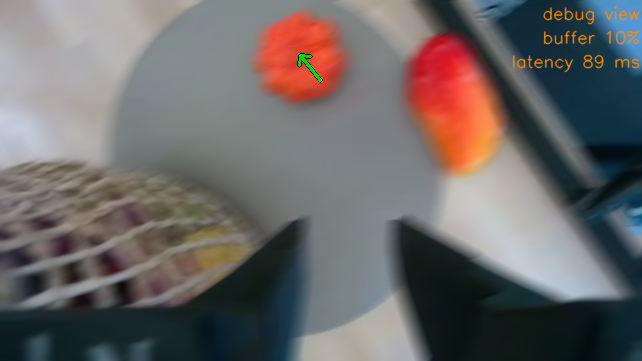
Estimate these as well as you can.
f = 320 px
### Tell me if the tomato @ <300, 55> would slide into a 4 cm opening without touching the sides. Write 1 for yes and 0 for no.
0

